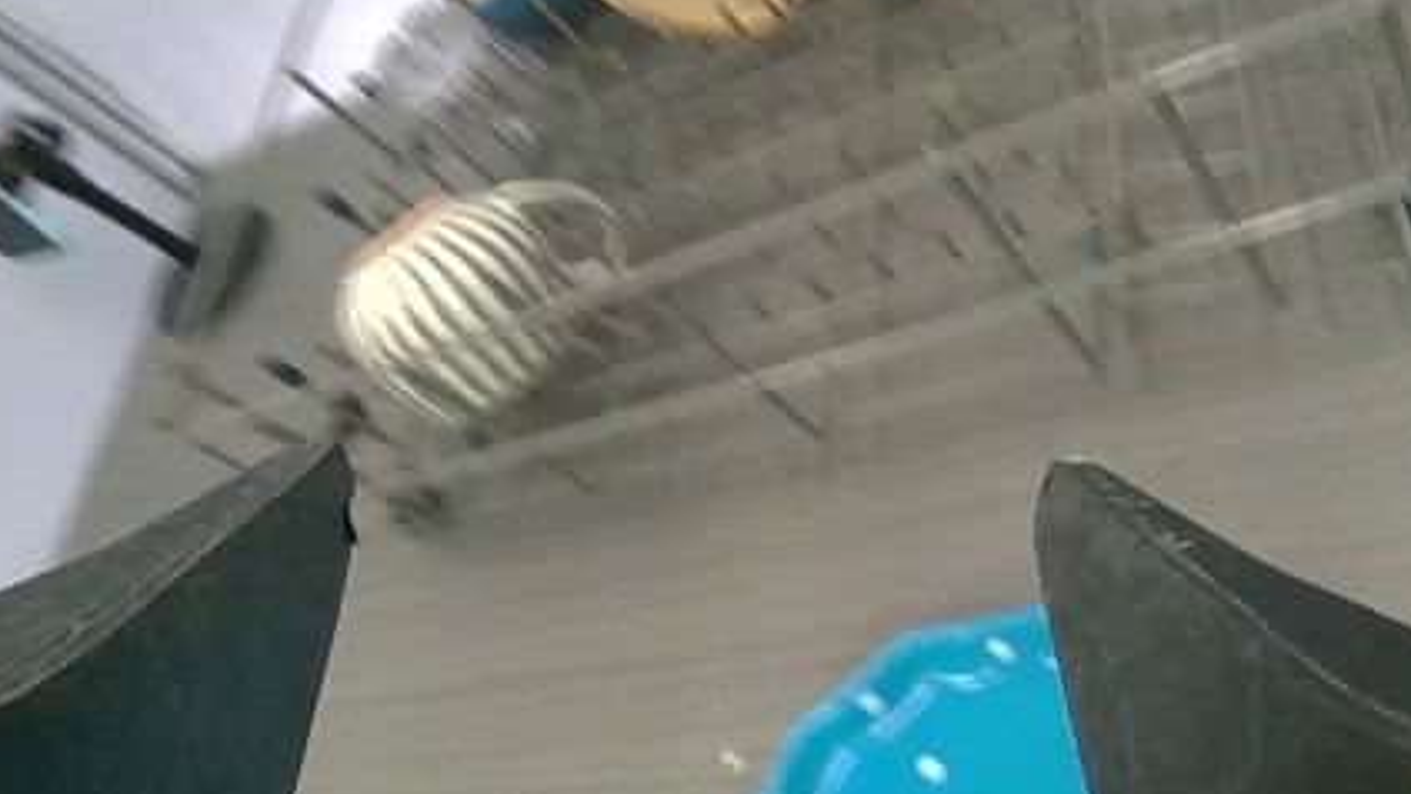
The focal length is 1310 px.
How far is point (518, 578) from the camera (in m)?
0.61
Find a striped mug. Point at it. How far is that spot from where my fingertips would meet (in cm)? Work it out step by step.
Where the fingertips would meet: at (687, 493), depth ≈ 14.9 cm
Striped mug: at (435, 295), depth ≈ 53.5 cm
Ahead = object depth - fingertip depth = 53.5 - 14.9 = 38.6 cm
Right of the fingertips ≈ -11.0 cm
Down from the fingertips ≈ -3.4 cm
Distance = √(ahead² + right² + down²) = √(38.6² + (-11.0)² + (-3.4)²) = 40.3 cm
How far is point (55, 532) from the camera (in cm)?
90.9
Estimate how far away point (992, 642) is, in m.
0.44
